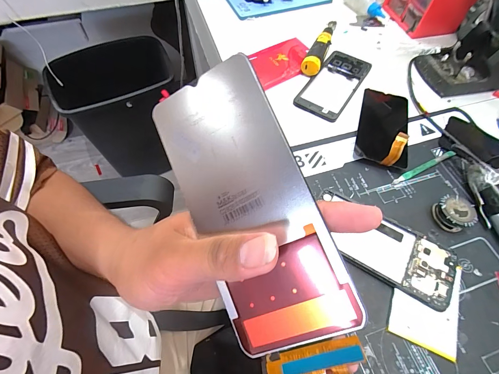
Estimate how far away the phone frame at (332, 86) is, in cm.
44.5
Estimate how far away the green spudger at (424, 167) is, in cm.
36.3
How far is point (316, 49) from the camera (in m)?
0.47
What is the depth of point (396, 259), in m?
0.29
